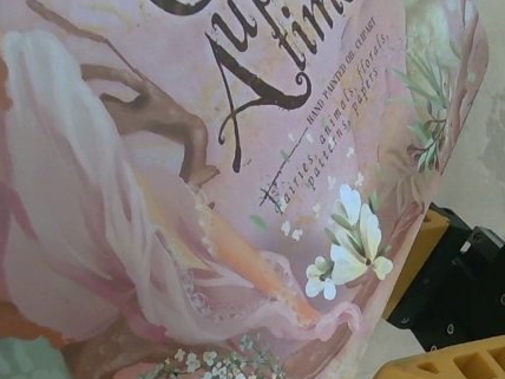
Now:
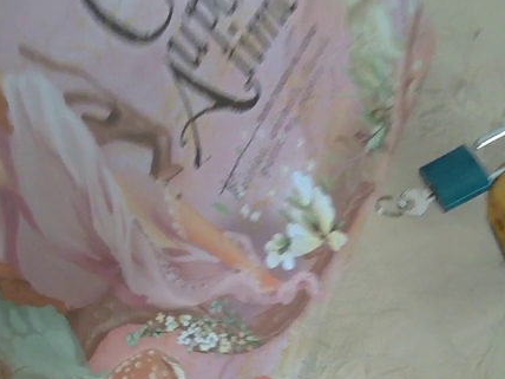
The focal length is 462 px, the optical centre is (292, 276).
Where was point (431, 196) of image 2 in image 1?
moved
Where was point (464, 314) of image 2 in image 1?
hidden
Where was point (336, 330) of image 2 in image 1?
hidden
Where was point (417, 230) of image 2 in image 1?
hidden
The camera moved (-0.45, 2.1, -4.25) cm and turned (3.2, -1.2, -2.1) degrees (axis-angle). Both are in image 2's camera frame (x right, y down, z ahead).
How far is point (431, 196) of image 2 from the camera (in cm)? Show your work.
Same point in image 1: it moved, so can't triangulate
Depth by eye ≈ 21.6 cm
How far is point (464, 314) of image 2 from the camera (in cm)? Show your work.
Same point in image 1: hidden, so can't triangulate
Depth by eye ≈ 40.5 cm
